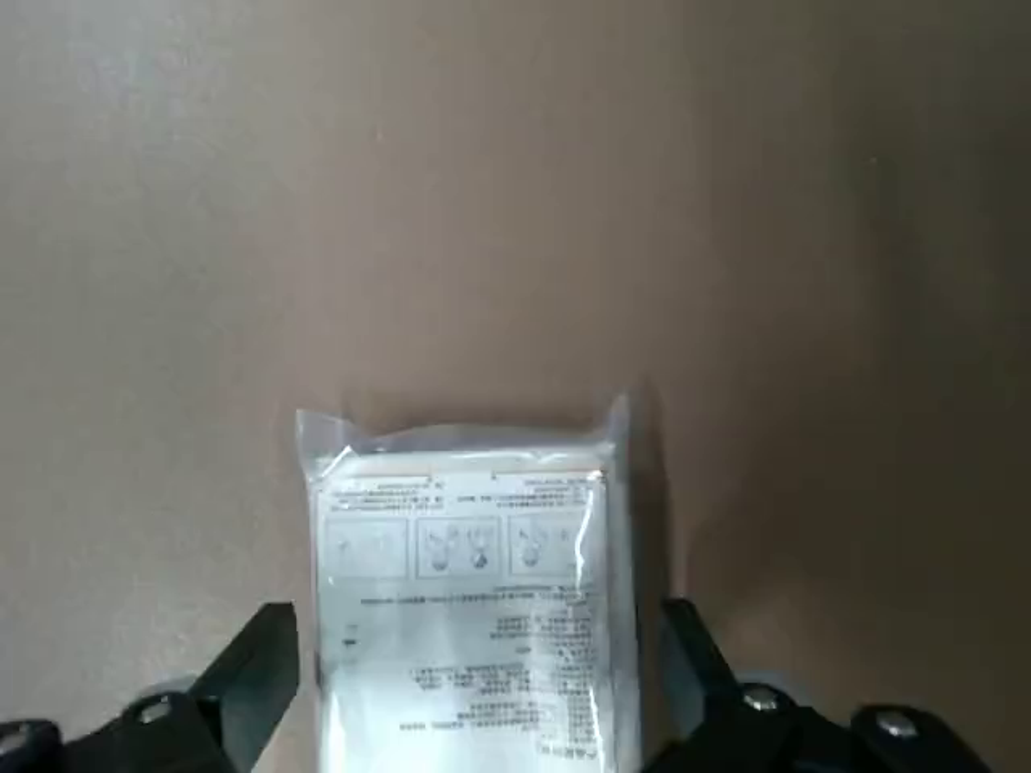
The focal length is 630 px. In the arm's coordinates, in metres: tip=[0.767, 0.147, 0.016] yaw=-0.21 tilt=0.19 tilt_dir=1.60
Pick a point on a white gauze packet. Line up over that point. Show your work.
White gauze packet: at (466, 628)
Where the gripper would land: (483, 607)
Gap right in the picture: about -0.002 m
Gap up in the picture: about 0.000 m
Picture right, in the arm's axes = (cos(yaw), sin(yaw)) = (cos(-0.21), sin(-0.21)) = (0.978, -0.208)
Picture up, in the arm's axes = (-sin(yaw), cos(yaw)) = (0.208, 0.978)
Move = gap right * picture right + gap up * picture up = -0.002 * (0.978, -0.208) + 0.000 * (0.208, 0.978) = (-0.002, 0.000) m
Target = tip + move = (0.767, 0.147) + (-0.002, 0.000) = (0.765, 0.147) m
Length of the move = sqrt((-0.002)^2 + 0.000^2) = 0.002 m
Lined up already (within 0.02 m)? 0.002 < 0.02, so yes
